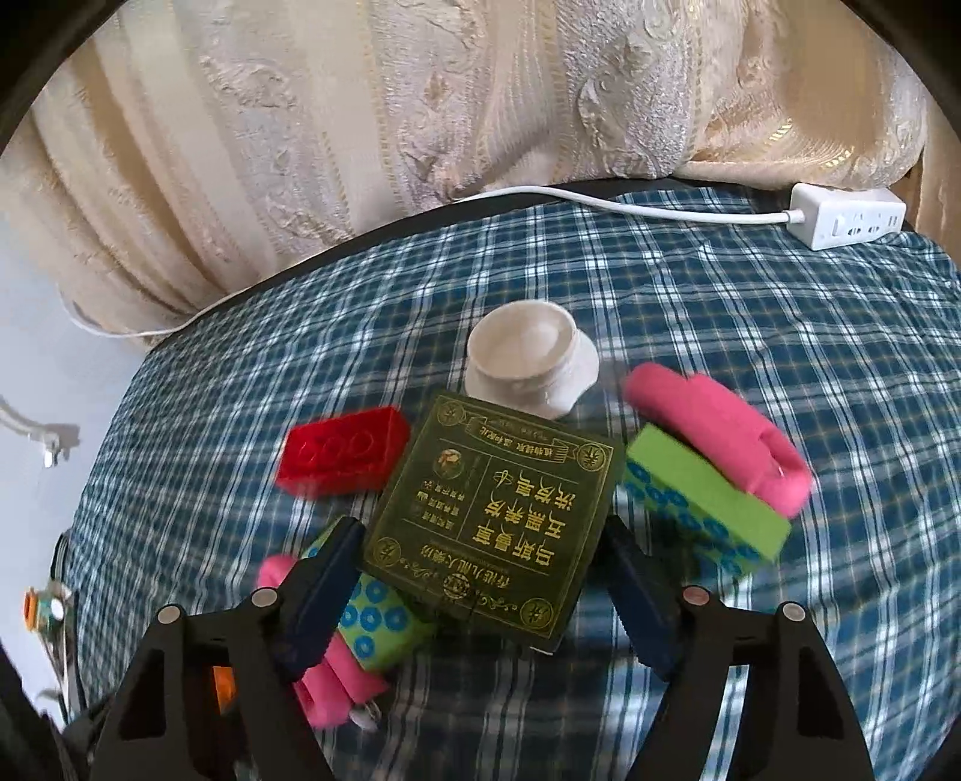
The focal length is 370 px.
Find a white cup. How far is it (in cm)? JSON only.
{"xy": [527, 354], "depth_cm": 15.6}
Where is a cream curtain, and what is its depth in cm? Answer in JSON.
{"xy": [420, 107], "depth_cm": 21.9}
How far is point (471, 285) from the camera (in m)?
0.23
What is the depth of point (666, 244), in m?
0.20
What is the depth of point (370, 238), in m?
0.34
